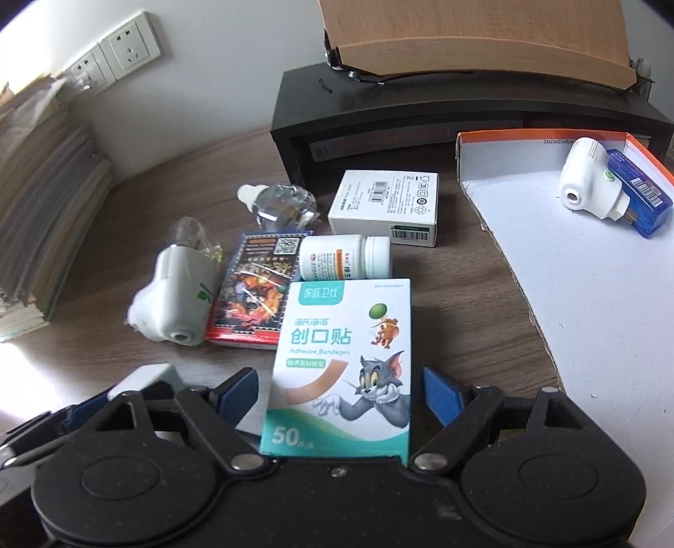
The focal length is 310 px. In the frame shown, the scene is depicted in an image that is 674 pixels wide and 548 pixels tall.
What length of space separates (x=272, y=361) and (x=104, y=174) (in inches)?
18.48

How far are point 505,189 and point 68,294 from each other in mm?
494

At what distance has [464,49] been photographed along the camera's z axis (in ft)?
0.662

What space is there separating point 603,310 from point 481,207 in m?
0.125

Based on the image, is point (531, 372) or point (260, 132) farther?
point (260, 132)

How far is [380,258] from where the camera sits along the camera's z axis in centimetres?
18.6

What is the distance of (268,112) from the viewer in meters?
0.387

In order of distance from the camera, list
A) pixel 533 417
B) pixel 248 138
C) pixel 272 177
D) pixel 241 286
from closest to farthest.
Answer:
pixel 533 417
pixel 241 286
pixel 272 177
pixel 248 138

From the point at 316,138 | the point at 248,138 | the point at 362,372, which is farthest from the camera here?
the point at 248,138

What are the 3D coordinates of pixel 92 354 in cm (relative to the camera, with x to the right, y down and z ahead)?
(-23.2, 5.5, 22.7)

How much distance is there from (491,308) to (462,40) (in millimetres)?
239

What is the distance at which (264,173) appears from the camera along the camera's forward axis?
31.8 cm

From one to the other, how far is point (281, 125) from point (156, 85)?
0.958ft

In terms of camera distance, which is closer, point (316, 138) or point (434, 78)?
point (434, 78)

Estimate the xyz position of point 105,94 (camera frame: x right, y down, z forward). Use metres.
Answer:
(-0.351, -0.304, 0.301)

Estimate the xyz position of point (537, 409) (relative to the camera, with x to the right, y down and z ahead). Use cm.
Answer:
(5.5, 3.1, 7.1)

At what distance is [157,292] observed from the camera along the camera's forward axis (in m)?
0.179

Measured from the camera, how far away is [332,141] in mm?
284

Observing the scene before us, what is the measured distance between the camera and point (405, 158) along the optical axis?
11.20 inches

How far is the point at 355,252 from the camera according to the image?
0.617ft

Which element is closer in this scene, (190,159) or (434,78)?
(434,78)

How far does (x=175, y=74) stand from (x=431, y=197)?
0.390 m

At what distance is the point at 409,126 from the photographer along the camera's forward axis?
273 mm
